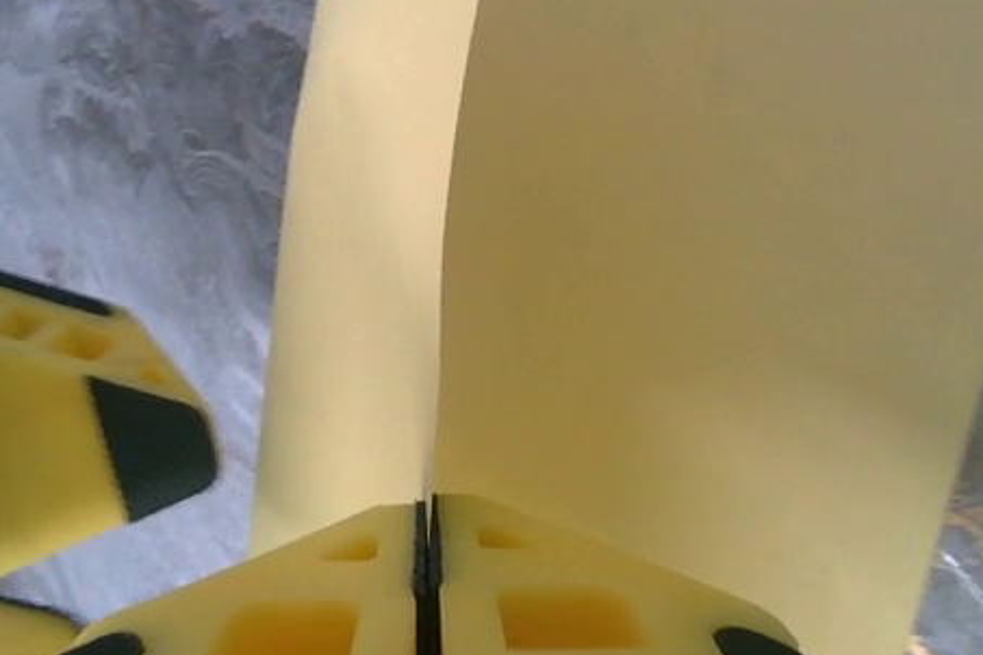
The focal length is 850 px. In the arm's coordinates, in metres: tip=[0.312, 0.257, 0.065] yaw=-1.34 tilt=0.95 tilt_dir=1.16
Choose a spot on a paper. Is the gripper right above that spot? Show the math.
Paper: pixel (745, 263)
Where the gripper would land: (685, 463)
Offset right in the picture: about 0.011 m
Offset up in the picture: about 0.030 m
Picture right, in the arm's axes = (cos(yaw), sin(yaw)) = (cos(-1.34), sin(-1.34)) = (0.229, -0.973)
Picture up, in the arm's axes = (-sin(yaw), cos(yaw)) = (0.973, 0.229)
Move = offset right * picture right + offset up * picture up = 0.011 * (0.229, -0.973) + 0.030 * (0.973, 0.229) = (0.032, -0.004) m
Target = tip + move = (0.312, 0.257) + (0.032, -0.004) = (0.344, 0.253) m
Distance to move = sqrt(0.032^2 + (-0.004)^2) = 0.032 m
Lined up (within 0.02 m)? 0.032 >= 0.02, so no
